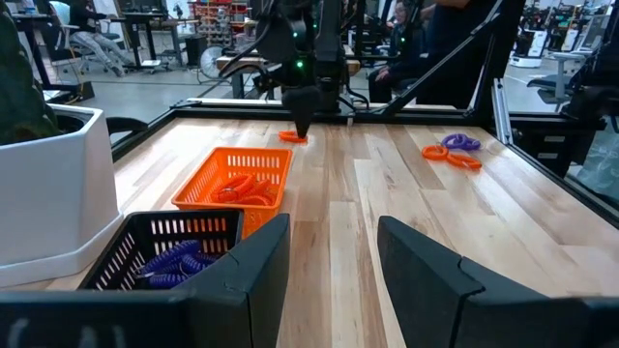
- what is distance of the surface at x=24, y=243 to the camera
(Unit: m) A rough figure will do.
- About 0.28m.
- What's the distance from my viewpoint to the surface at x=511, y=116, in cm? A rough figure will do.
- About 71cm.
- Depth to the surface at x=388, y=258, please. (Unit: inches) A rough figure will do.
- About 4in.
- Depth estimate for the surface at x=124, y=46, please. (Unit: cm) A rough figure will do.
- About 367cm.
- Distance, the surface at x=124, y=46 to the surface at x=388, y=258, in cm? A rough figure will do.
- About 451cm.
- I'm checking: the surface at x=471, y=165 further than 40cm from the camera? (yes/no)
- Yes.
